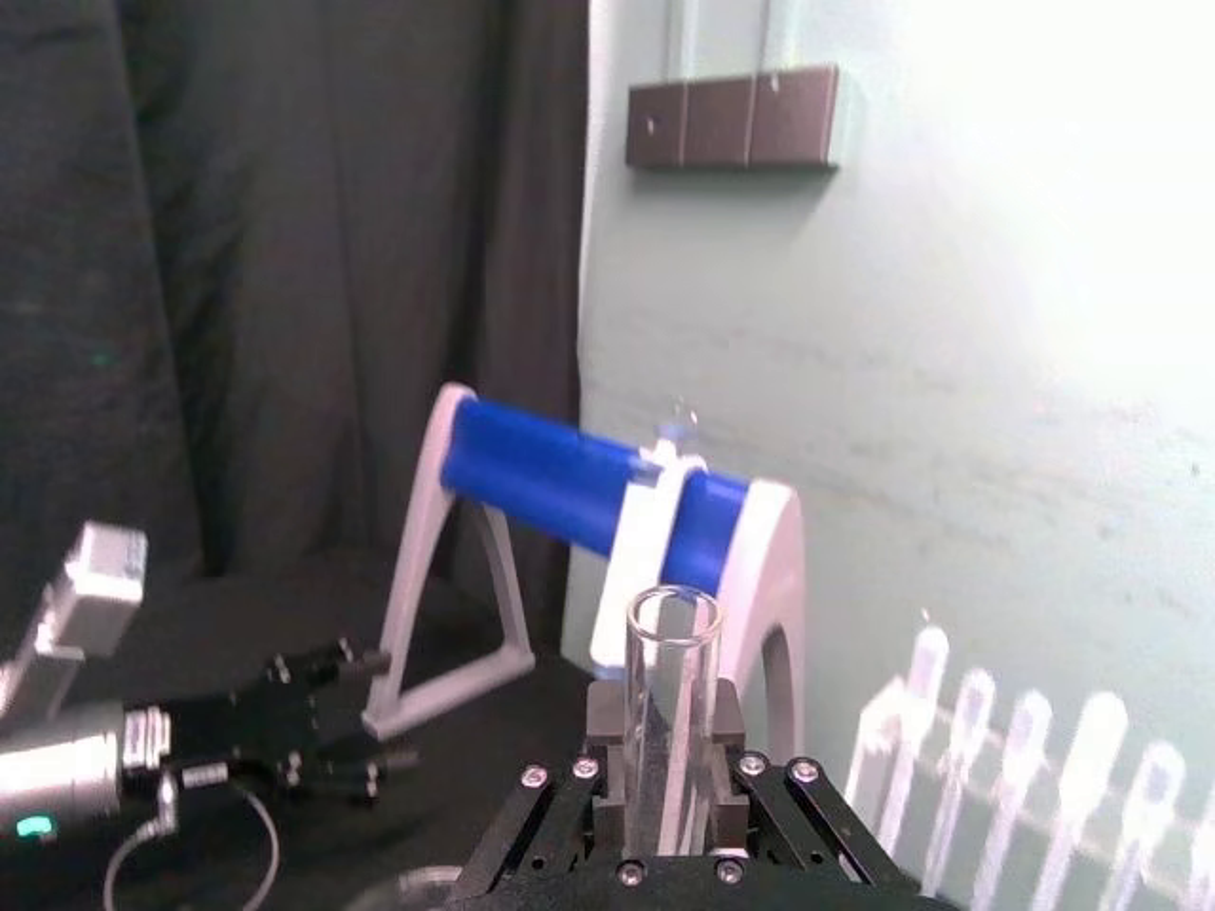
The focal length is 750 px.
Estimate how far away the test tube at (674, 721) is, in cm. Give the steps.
Physical span ~ 1.5 cm
Edge pixels: (627, 720), (711, 722)
Span in the image = sqrt((711 - 627)**2 + (722 - 720)**2) = 84 px
Depth = focal length * physical span / span in the image = 750 * 1.5 / 84 = 13.4 cm
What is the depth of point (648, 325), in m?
0.96
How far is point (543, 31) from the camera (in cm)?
87.3
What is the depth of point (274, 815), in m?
0.52
